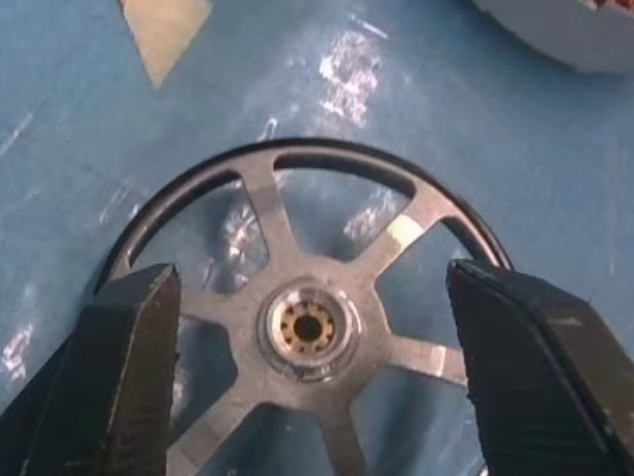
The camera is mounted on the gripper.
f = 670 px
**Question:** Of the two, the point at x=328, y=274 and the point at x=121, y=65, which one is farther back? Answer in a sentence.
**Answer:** In terms of distance to the camera, between the point at x=328, y=274 and the point at x=121, y=65 the larger belongs to the point at x=121, y=65.

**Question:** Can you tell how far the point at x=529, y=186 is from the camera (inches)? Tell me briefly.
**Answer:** The camera depth at the point at x=529, y=186 is 7.3 inches.

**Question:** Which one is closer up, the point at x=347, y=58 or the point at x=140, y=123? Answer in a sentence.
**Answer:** The point at x=347, y=58 and the point at x=140, y=123 differ in depth, and the closer of them is the point at x=140, y=123.

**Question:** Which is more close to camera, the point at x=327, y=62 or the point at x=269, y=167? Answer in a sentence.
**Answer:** Comparing the point at x=327, y=62 with the point at x=269, y=167, the nearer to the camera is the point at x=269, y=167.

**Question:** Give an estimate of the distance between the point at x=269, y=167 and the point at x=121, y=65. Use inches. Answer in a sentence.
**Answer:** The real-world distance between the point at x=269, y=167 and the point at x=121, y=65 is approximately 1.9 inches.

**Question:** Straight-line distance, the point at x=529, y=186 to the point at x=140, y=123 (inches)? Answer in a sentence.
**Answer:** Taking depth into account, the point at x=529, y=186 and the point at x=140, y=123 are 4.1 inches apart.

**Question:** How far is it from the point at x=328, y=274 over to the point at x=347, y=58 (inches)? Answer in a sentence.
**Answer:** A straight line from the point at x=328, y=274 to the point at x=347, y=58 would be 2.8 inches long.

